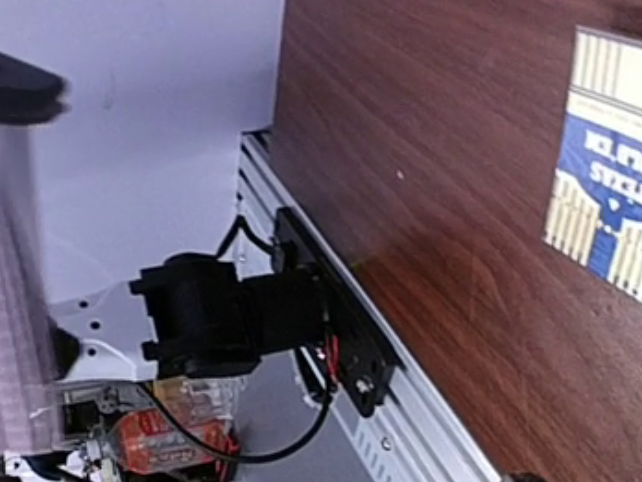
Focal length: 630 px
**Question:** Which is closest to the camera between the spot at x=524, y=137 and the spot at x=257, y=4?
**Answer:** The spot at x=524, y=137

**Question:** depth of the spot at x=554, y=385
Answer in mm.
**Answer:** ~288 mm

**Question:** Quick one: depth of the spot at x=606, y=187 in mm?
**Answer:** ~222 mm

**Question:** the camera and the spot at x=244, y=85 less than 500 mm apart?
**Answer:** No

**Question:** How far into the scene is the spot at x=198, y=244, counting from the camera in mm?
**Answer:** ~709 mm

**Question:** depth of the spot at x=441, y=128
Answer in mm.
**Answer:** ~342 mm

